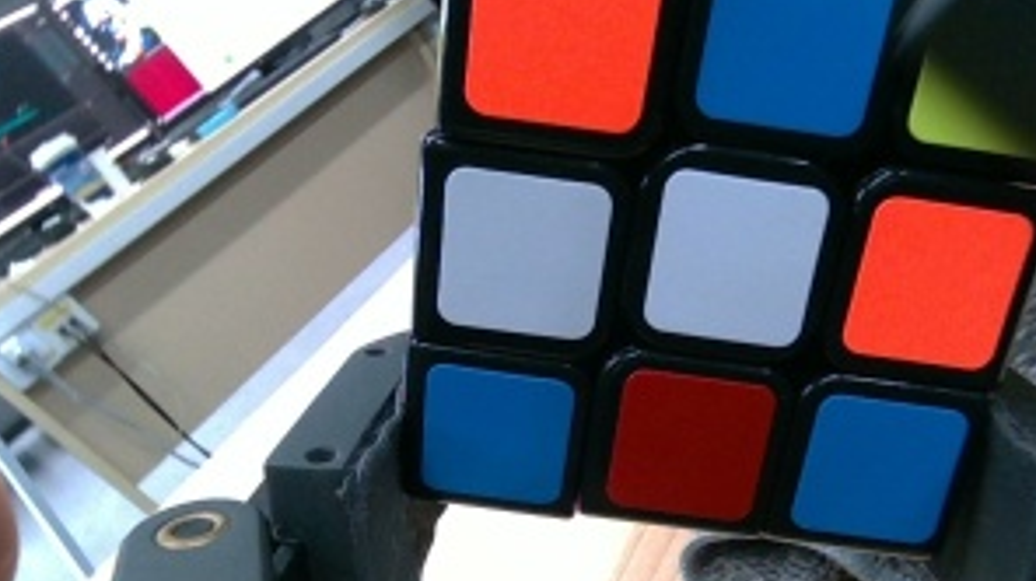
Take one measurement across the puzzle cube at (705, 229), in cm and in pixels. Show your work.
Physical span ~ 6.1 cm
Edges: (426, 199), (1035, 265)
Span in pixels = sqrt((1035 - 426)**2 + (265 - 199)**2) = 613 px
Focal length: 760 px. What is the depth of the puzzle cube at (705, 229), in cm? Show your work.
Depth = focal length * physical span / span in pixels = 760 * 6.1 / 613 = 7.6 cm
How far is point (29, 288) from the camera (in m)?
1.31
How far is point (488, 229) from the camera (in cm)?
7.7
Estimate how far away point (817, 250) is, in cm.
7.6
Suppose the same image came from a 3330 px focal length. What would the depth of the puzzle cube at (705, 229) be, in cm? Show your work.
Depth = focal length * physical span / span in pixels = 3330 * 6.1 / 613 = 33.1 cm
